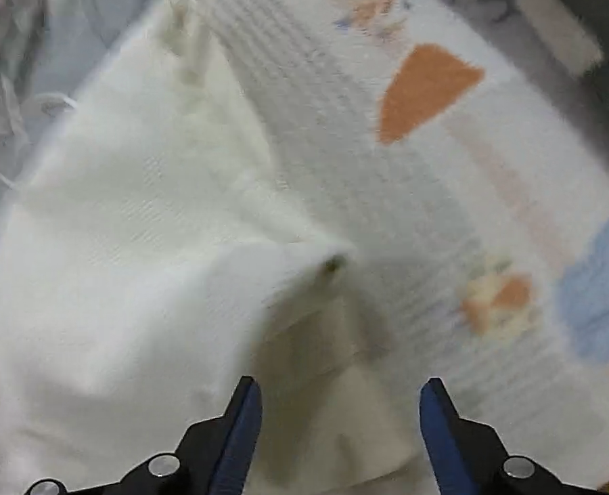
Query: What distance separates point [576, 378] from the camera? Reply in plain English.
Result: I'd estimate 18 cm.
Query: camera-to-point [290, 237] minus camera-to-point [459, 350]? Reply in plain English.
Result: By about 4 cm.
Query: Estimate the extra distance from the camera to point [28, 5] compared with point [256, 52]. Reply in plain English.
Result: Approximately 15 cm.
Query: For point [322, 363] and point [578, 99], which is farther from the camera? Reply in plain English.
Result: I'd go with point [322, 363].
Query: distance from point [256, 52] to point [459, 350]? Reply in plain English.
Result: Estimated: 23 cm.
